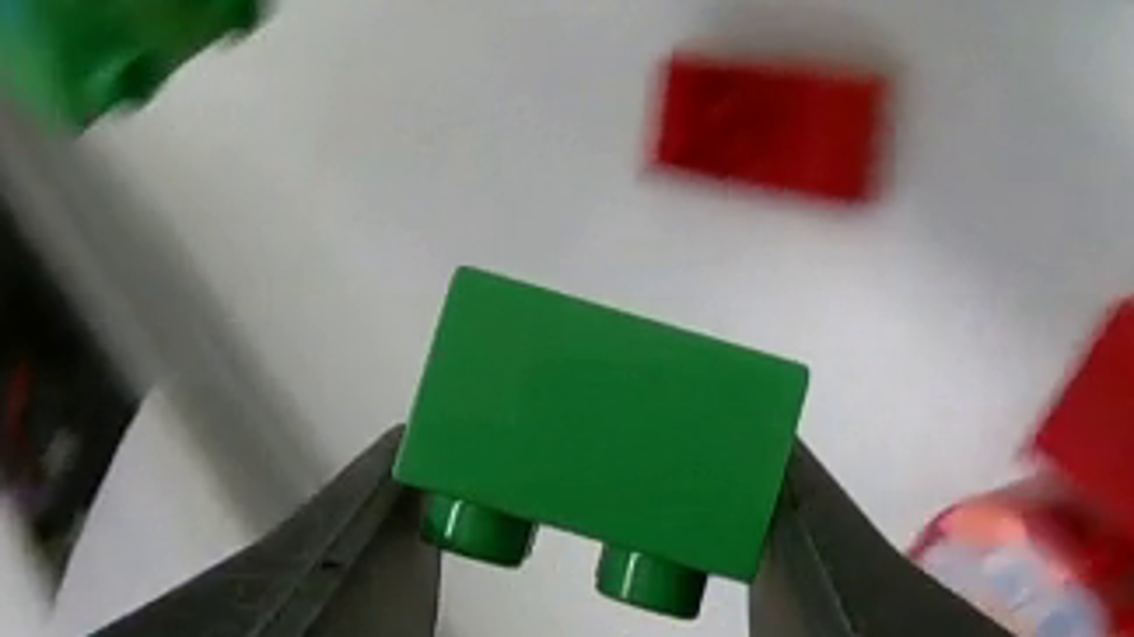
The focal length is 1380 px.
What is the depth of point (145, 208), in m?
0.521
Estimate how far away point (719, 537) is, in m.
0.114
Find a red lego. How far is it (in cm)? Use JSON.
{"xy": [792, 127], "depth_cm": 32.2}
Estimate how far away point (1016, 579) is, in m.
0.278
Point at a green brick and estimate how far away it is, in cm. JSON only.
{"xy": [589, 418], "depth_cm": 11.5}
